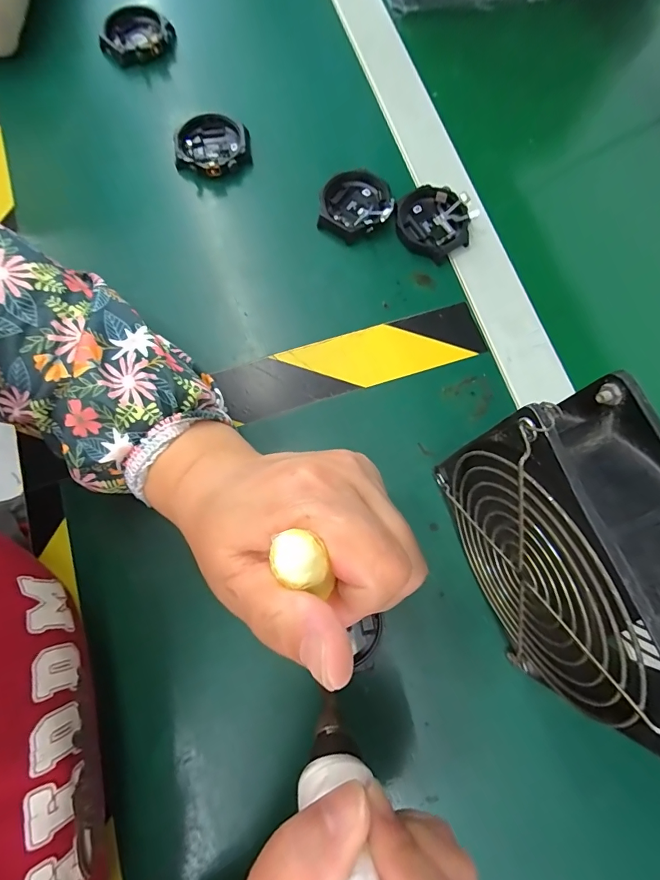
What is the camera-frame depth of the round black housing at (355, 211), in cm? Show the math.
Edge pixels: (320, 205), (395, 205)
Real span across the view ≈ 5.4 cm
Span in the image = 395 − 320 = 75 px
Focal length ≈ 410 px
Depth = focal length × real span / span in the image = 410 × 5.4 / 75 = 29.5 cm
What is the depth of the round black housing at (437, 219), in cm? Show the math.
Edge pixels: (396, 214), (478, 214)
Real span across the view ≈ 5.8 cm
Span in the image = 478 − 396 = 82 px
Depth = focal length × real span / span in the image = 410 × 5.8 / 82 = 29.0 cm
